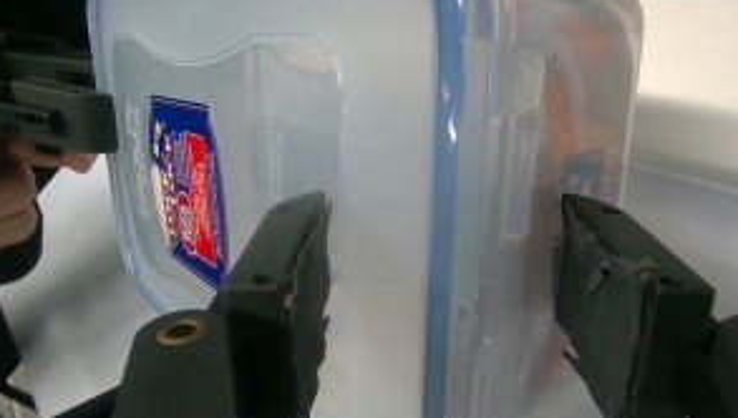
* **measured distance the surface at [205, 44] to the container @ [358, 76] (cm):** 8
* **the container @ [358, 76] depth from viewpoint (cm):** 9
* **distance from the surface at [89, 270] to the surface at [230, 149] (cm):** 32
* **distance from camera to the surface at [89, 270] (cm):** 41
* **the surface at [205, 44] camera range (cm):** 15
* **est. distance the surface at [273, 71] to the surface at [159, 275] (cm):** 13
